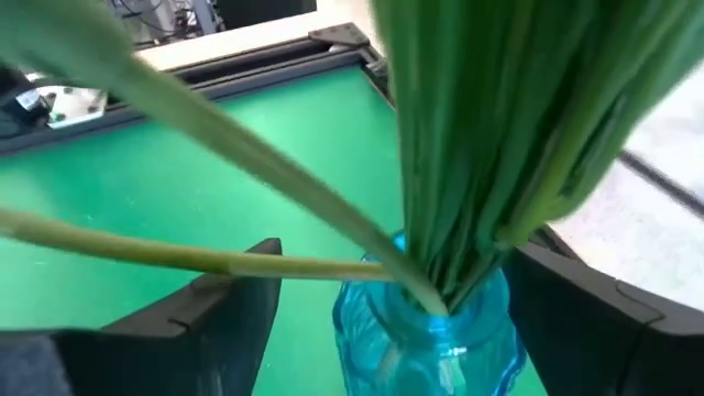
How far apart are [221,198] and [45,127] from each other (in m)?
0.208

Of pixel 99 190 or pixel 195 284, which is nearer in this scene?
pixel 195 284

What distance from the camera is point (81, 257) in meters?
0.250

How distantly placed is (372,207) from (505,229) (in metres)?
0.192

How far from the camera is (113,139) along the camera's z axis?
33.7 cm

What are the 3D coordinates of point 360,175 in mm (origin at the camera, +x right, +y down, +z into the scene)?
(8, -17, 287)

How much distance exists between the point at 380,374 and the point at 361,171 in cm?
20.3

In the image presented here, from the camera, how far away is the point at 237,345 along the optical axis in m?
0.074

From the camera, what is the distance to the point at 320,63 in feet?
1.275

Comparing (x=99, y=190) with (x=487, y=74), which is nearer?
(x=487, y=74)

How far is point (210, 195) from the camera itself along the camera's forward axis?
0.927ft

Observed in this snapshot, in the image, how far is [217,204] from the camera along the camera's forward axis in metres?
0.276

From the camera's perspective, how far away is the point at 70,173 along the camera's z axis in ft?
1.012

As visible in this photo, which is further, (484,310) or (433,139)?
(484,310)

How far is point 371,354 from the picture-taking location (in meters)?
0.102

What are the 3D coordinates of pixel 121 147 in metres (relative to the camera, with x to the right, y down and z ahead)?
(-0.212, -0.044, 0.328)

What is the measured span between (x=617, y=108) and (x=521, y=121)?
1.5 centimetres

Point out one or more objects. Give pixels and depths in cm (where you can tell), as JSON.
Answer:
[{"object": "thin stalk", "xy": [220, 262], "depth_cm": 8.0}, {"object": "blue glass vase", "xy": [428, 329]}]
